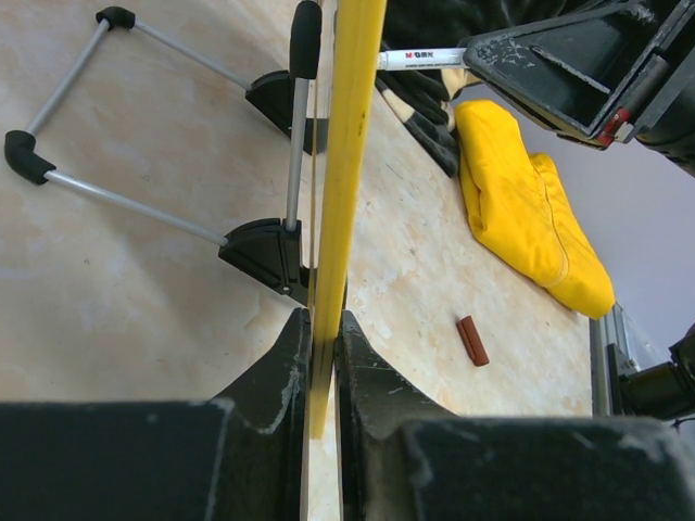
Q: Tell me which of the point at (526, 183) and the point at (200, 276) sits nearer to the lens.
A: the point at (200, 276)
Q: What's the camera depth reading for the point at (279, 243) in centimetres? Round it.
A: about 23cm
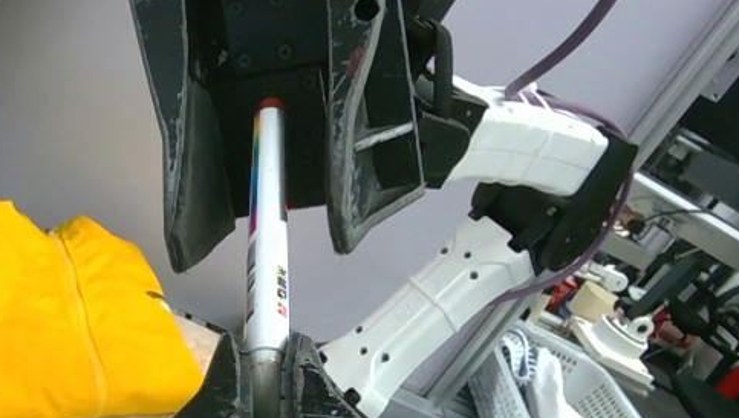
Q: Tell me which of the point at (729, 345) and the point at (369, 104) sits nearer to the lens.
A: the point at (369, 104)
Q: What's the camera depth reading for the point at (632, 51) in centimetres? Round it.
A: about 82cm
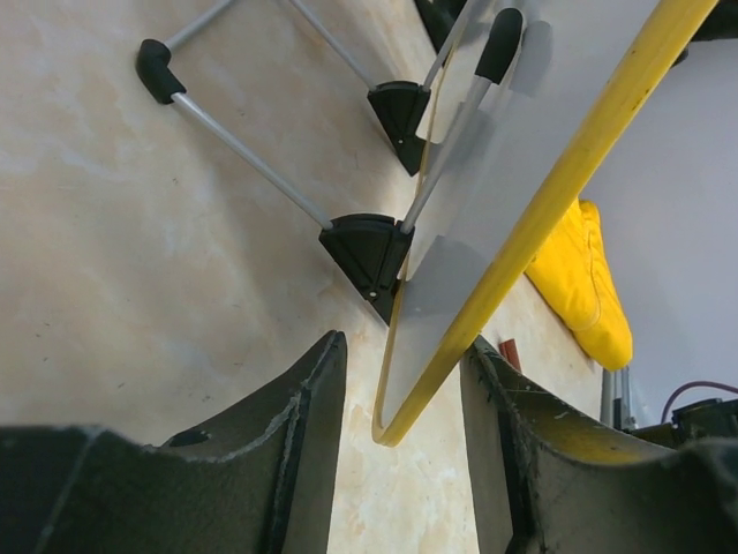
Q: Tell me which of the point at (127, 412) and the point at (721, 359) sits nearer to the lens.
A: the point at (127, 412)
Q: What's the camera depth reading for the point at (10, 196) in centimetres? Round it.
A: about 14cm
